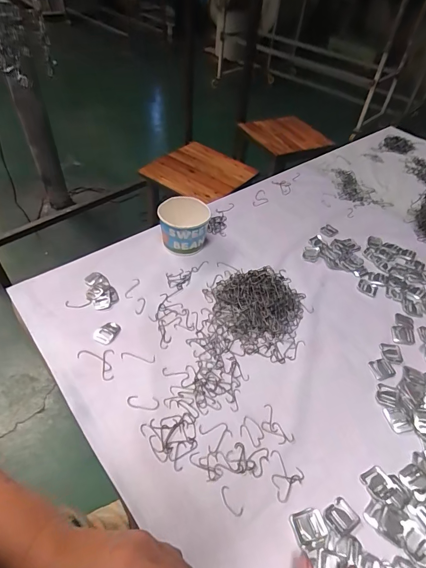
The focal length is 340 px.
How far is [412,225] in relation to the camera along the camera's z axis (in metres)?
0.76

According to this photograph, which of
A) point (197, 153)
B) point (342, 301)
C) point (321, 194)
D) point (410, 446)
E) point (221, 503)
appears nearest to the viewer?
point (221, 503)

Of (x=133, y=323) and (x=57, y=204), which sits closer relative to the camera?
(x=133, y=323)

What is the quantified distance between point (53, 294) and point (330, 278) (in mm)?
486

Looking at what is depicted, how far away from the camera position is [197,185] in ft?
3.66

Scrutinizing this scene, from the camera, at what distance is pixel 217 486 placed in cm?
40.3

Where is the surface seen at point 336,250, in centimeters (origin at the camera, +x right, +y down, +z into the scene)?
(24.4, -6.7, 67.6)

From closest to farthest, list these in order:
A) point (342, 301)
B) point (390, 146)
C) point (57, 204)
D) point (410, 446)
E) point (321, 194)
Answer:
point (410, 446) < point (342, 301) < point (321, 194) < point (390, 146) < point (57, 204)

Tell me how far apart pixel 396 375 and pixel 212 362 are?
0.900 ft

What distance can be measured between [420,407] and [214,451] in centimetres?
29.0

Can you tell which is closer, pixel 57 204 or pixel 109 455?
pixel 109 455

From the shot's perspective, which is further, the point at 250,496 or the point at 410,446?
the point at 410,446

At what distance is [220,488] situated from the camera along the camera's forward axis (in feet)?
1.32

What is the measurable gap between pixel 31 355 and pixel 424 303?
1.36 metres

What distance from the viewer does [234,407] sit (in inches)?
18.40

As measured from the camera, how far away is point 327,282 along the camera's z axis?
63.3cm

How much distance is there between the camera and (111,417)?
441 millimetres

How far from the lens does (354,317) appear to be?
58.0cm

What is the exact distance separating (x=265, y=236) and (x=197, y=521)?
49.1cm

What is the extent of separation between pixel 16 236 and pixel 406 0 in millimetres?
2504

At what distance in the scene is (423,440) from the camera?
1.469 feet

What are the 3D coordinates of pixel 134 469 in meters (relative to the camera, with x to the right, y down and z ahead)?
(-0.092, 0.218, 0.409)

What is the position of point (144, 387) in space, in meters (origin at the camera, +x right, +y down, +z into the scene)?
(-0.092, 0.141, 0.470)
